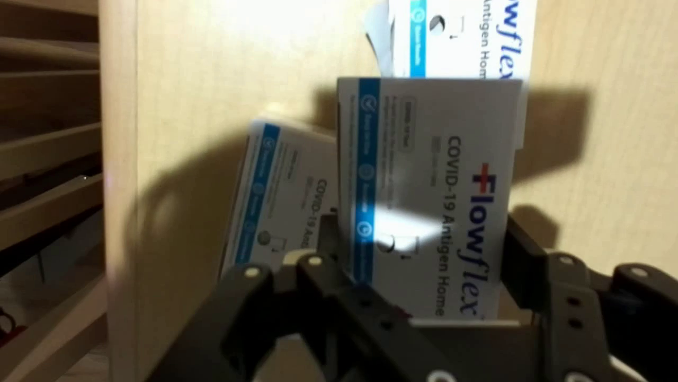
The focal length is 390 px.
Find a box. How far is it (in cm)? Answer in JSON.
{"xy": [427, 150], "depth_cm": 13.8}
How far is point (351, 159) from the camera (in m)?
0.140
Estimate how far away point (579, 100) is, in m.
0.215
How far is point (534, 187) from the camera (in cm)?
23.2
